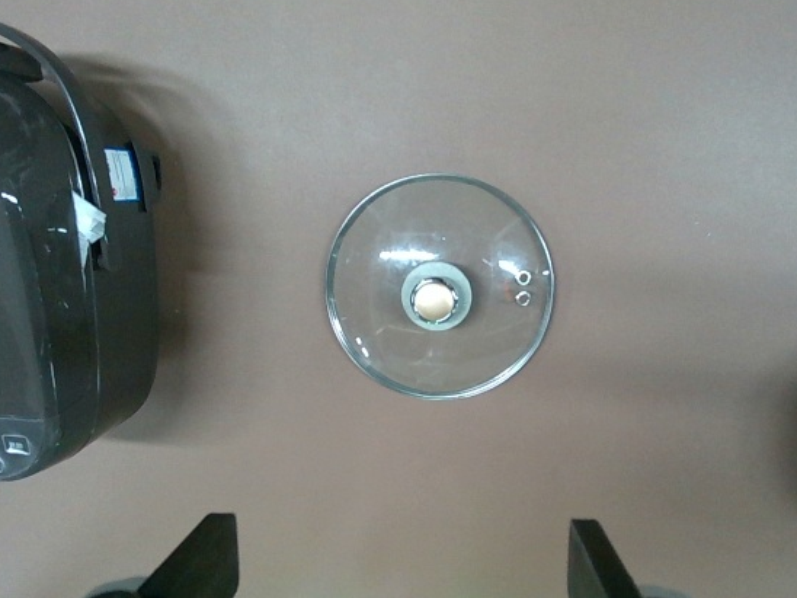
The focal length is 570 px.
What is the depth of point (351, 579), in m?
0.702
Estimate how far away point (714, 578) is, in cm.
66.1
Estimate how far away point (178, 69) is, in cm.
55.9
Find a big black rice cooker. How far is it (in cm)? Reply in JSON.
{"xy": [42, 303], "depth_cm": 43.0}
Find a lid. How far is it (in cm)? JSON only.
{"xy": [438, 285], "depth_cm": 53.5}
